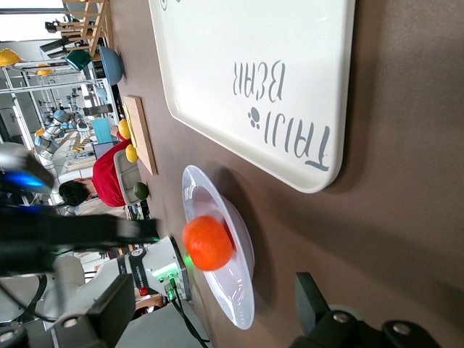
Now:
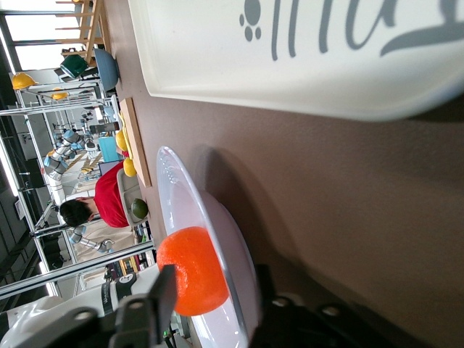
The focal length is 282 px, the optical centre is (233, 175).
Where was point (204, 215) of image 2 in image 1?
[226, 213]
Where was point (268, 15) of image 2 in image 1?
[263, 122]
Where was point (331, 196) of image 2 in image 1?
[290, 208]
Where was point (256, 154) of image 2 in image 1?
[254, 180]
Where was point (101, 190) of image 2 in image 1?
[99, 172]
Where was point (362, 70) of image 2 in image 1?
[299, 166]
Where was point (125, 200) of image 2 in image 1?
[122, 181]
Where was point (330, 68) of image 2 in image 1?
[288, 159]
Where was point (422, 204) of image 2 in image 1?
[318, 217]
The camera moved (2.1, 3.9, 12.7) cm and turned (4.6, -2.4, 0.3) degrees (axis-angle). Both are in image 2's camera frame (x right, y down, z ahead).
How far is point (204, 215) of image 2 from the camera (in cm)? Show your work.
Match in image 1: (226, 213)
Lens distortion: small
Without the rotation = (226, 213) rotated by (-4.6, 2.4, -0.3) degrees = (238, 236)
Shift in x = 238 - 204 = 34 px
Pixels from centre = 238 - 233 = 5 px
Depth = (focal length · move right - pixels from centre · move ahead) / shift = (282 · 2.1 - 5 · 12.7) / 34 = (592.2 - 63.5) / 34 = 528.7 / 34 = 15.6 cm
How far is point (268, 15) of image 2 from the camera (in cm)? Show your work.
Match in image 1: (263, 122)
Lens distortion: small
Without the rotation = (263, 122) rotated by (-4.6, 2.4, -0.3) degrees = (274, 145)
Shift in y = 145 - 15 = 130 px
Pixels from centre = 145 - 175 = -30 px
Depth = (focal length · move down - pixels from centre · move ahead) / shift = (282 · 3.9 - (-30) · 12.7) / 130 = (1099.8 - (-381)) / 130 = 1480.8 / 130 = 11.4 cm
